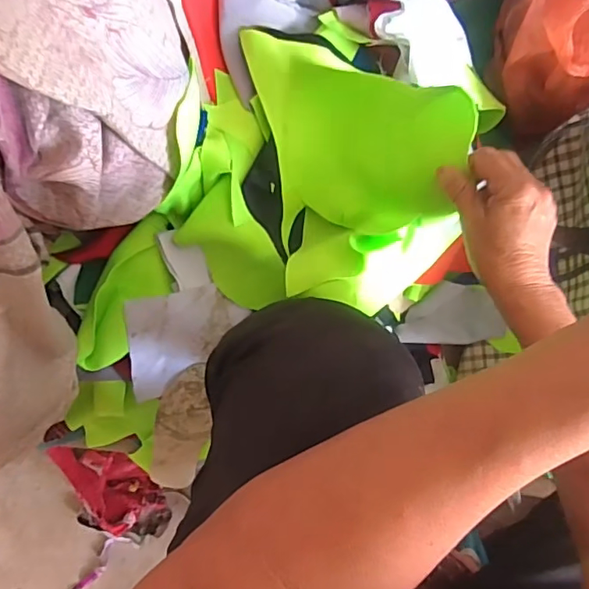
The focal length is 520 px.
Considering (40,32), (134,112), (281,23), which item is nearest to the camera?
(40,32)

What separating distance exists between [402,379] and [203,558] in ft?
0.393

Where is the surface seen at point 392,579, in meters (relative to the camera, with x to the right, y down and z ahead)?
(0.037, 0.106, 0.182)

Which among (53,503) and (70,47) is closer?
(70,47)

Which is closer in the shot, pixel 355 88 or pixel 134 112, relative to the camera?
pixel 134 112

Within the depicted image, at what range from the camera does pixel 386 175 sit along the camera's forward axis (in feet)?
1.581

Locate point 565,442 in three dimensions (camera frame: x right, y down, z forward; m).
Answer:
(0.089, 0.049, 0.161)

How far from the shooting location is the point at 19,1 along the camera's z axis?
0.350 meters

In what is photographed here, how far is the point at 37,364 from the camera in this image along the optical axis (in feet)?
1.431

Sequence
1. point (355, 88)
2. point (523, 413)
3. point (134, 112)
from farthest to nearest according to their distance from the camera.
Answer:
1. point (355, 88)
2. point (134, 112)
3. point (523, 413)

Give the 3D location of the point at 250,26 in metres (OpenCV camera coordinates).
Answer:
(-0.039, -0.249, 0.520)

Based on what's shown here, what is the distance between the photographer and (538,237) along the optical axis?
0.382m

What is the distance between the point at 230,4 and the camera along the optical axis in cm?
50.7

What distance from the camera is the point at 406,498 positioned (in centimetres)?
17.5

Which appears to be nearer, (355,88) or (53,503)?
(355,88)

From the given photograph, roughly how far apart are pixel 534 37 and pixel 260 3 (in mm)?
275

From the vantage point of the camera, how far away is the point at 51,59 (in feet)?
1.209

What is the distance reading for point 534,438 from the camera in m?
0.163

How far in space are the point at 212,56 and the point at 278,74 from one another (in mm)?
66

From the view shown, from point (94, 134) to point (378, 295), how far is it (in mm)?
273

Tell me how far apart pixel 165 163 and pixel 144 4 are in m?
0.112

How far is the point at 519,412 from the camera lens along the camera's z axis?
6.51 inches

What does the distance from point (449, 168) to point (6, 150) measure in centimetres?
31.3
